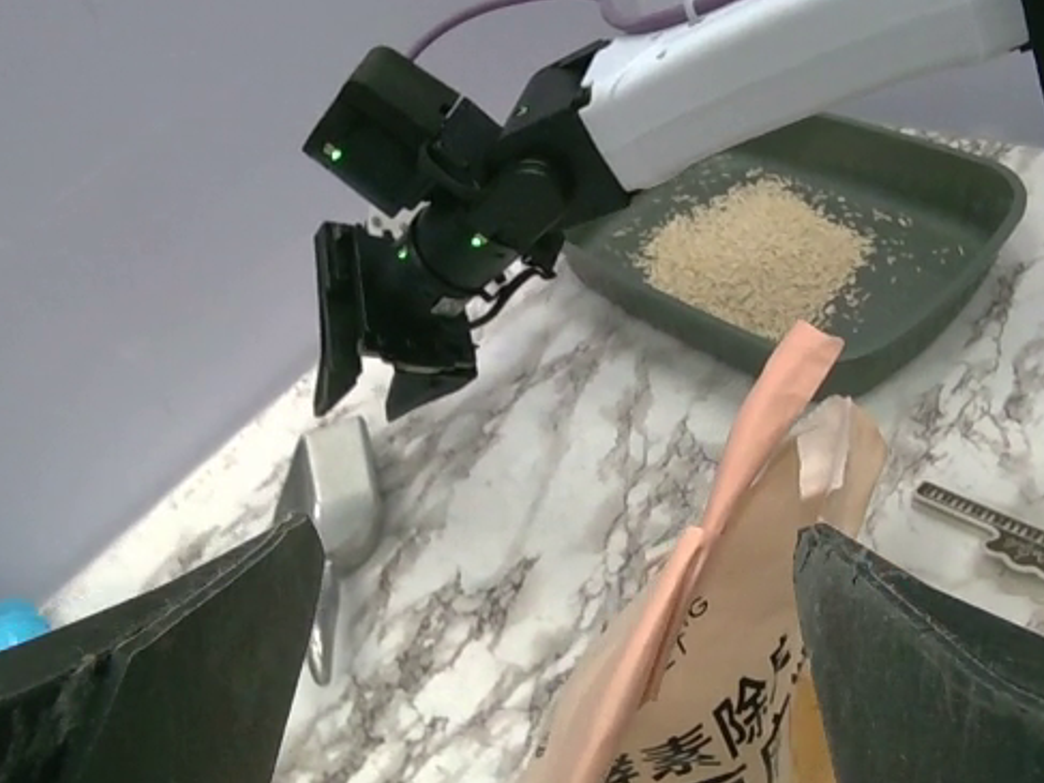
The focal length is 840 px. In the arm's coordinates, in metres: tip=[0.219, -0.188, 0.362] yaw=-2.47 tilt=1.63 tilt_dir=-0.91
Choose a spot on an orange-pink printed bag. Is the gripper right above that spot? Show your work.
Orange-pink printed bag: pixel (723, 771)
Spot straight below the gripper: (628, 703)
Offset right in the picture ≈ 0.013 m
Offset up in the picture ≈ 0.021 m (measured in the arm's xy plane; from this camera angle, the point appears below the landing spot)
Picture right, in the arm's axes = (cos(yaw), sin(yaw)) = (cos(-2.47), sin(-2.47)) = (-0.783, -0.622)
Picture up, in the arm's axes = (-sin(yaw), cos(yaw)) = (0.622, -0.783)
Move = offset right × picture right + offset up × picture up = 0.013 × (-0.783, -0.622) + 0.021 × (0.622, -0.783) = (0.003, -0.025) m
Target = tip + move = (0.219, -0.188) + (0.003, -0.025) = (0.222, -0.213) m
Length of the move = √(0.003² + (-0.025)²) = 0.025 m
Lined up (within 0.02 m)? 0.025 ≥ 0.02, so no
